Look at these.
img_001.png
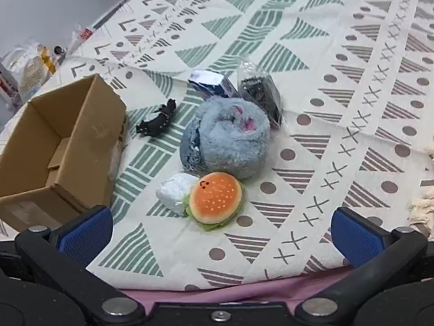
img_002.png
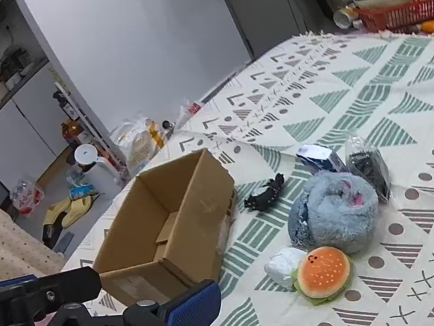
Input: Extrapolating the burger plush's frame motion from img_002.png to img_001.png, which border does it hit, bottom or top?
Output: top
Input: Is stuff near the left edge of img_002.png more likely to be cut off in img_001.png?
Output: yes
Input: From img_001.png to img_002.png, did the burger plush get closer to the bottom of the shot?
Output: yes
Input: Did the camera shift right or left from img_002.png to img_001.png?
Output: right
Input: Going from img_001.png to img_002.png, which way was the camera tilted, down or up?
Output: up
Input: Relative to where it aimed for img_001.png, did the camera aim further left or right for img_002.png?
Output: left
